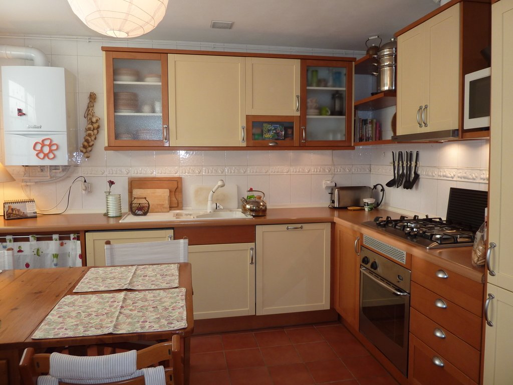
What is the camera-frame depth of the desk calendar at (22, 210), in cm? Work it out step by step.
Edges: (3, 211), (36, 208)
Real size across the view ≈ 25.7 cm
Size in the image = √((36 − 3)² + (211 − 208)²) = 33 px
Focal length ≈ 370 px
Depth = focal length × real size / size in the image = 370 × 25.7 / 33 = 288.2 cm
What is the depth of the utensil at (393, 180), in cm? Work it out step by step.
Edges: (394, 152), (387, 186)
Real size across the view ≈ 28.7 cm
Size in the image = √((394 − 387)² + (186 − 152)²) = 35 px
Depth = focal length × real size / size in the image = 370 × 28.7 / 35 = 303.4 cm
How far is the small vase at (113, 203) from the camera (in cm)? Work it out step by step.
Edges: (113, 194), (114, 217)
Real size across the view ≈ 18.1 cm
Size in the image = √((114 − 113)² + (217 − 194)²) = 23 px
Depth = focal length × real size / size in the image = 370 × 18.1 / 23 = 291.2 cm
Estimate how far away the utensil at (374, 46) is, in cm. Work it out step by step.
Edges: (373, 36), (373, 55)
Real size across the view ≈ 16.0 cm
Size in the image = 55 − 36 = 19 px
Depth = focal length × real size / size in the image = 370 × 16.0 / 19 = 311.6 cm
